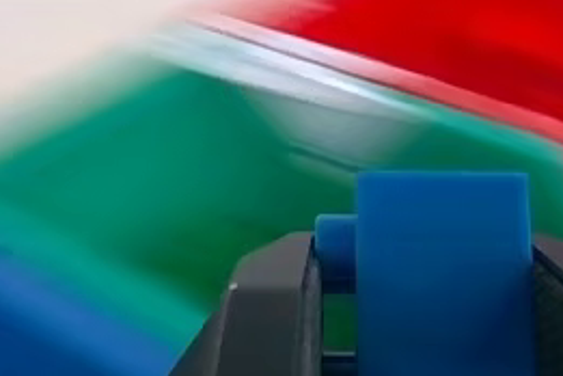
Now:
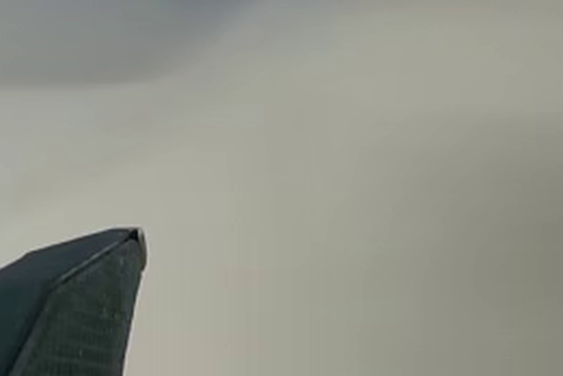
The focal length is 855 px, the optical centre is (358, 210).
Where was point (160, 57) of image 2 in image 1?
out of view
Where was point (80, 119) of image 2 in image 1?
out of view
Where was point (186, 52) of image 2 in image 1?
out of view
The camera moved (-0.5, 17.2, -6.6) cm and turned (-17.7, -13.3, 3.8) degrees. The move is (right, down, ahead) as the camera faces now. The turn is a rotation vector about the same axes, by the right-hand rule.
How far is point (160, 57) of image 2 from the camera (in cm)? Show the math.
In image 1: out of view, so can't triangulate
Depth by eye ≈ 22.7 cm
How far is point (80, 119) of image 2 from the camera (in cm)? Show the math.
In image 1: out of view, so can't triangulate
Depth by eye ≈ 21.7 cm
